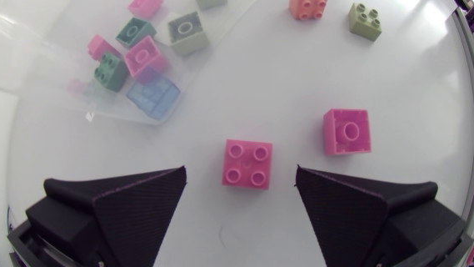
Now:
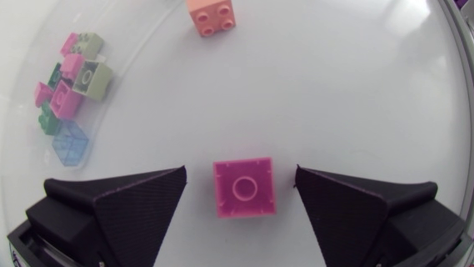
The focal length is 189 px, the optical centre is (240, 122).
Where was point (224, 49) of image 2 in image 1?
[317, 32]
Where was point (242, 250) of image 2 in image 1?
hidden
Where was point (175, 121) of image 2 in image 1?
[283, 79]
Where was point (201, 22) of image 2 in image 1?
[303, 7]
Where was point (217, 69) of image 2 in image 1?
[314, 45]
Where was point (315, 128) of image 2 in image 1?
[381, 97]
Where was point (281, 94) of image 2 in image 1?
[360, 71]
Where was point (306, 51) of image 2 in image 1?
[371, 45]
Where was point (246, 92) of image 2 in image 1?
[337, 65]
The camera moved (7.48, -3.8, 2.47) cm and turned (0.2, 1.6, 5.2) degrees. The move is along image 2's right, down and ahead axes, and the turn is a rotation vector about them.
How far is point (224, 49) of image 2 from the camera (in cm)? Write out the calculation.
Same point in image 1: (317, 32)
Lens distortion: too large to triangulate
Depth ≈ 13.7 cm
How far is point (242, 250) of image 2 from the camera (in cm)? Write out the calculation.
Same point in image 1: hidden, so can't triangulate
Depth ≈ 10.6 cm
